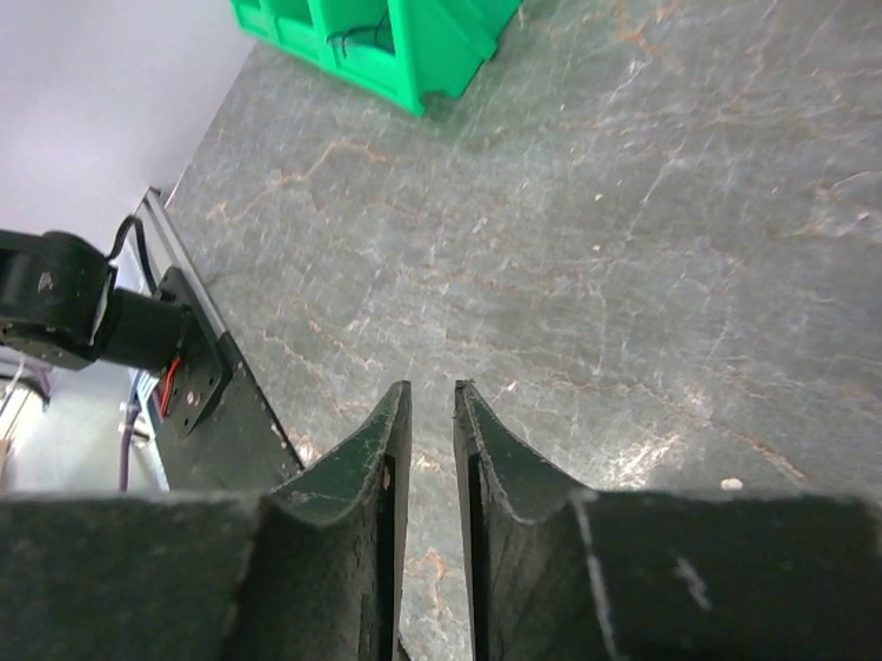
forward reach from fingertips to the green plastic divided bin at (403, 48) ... 21.9 centimetres
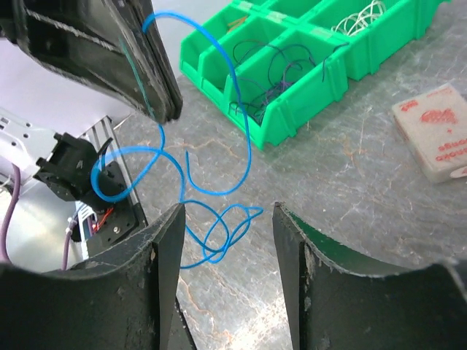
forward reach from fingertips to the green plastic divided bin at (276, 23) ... 42.9 centimetres
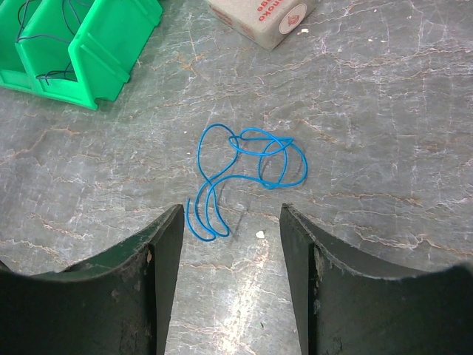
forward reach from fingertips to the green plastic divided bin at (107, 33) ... 25.6 centimetres
